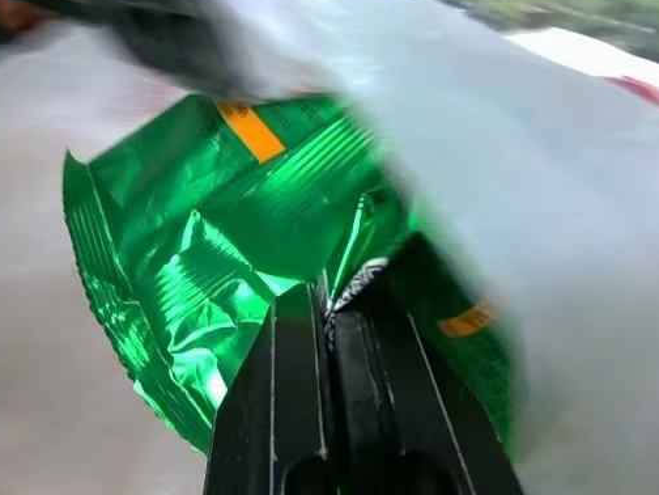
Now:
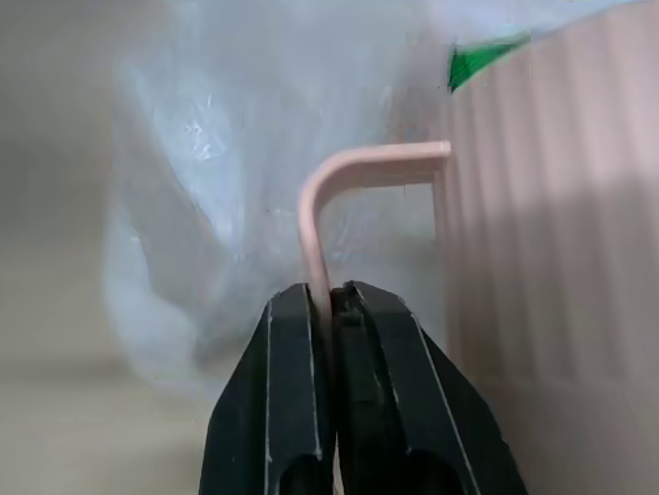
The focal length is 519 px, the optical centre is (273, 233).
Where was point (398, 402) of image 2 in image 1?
on the gripper
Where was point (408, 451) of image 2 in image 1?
on the gripper
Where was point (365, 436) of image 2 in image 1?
on the gripper
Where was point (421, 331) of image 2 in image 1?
on the gripper
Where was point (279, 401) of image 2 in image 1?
on the gripper
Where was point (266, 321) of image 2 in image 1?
on the gripper
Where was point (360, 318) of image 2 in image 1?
on the gripper
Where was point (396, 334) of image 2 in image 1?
on the gripper
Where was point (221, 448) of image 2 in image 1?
on the gripper
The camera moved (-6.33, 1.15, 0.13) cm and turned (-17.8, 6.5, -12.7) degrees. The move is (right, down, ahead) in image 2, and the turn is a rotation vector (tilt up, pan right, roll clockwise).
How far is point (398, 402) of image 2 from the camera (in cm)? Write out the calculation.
Match in image 1: it moves with the camera, so can't triangulate
Depth ≈ 6.2 cm
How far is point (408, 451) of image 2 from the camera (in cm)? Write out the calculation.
Match in image 1: it moves with the camera, so can't triangulate
Depth ≈ 5.8 cm
